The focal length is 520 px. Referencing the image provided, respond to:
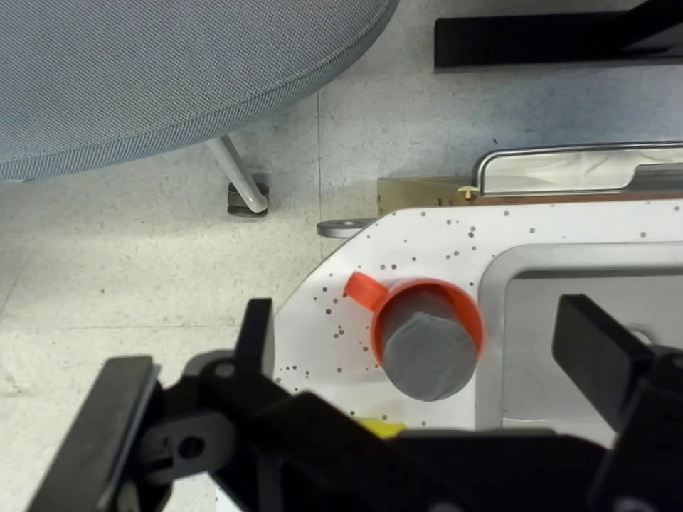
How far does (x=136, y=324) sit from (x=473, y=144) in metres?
0.64

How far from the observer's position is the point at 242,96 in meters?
0.38

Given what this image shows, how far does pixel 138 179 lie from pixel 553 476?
0.87 meters

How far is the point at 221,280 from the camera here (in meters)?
0.87

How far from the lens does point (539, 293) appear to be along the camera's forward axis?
367 mm

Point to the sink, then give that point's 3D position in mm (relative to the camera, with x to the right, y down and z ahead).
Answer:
(536, 380), at (139, 88, 375)

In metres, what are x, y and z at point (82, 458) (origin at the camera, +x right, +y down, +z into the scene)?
(-0.043, 0.034, 0.085)

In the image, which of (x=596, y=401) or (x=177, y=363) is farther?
(x=177, y=363)

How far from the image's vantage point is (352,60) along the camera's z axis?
40.3 cm

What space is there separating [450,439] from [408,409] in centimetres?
22.7

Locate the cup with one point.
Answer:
(470, 313)

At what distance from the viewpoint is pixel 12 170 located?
0.41 meters

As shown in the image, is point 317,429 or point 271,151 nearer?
point 317,429

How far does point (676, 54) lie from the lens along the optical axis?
0.80 meters

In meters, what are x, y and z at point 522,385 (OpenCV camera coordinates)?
(0.129, 0.092, 0.375)

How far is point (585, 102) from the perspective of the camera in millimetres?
826

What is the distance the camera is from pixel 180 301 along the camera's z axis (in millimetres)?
876

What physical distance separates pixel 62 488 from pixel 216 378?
3.6 centimetres

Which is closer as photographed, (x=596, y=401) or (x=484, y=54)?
(x=596, y=401)
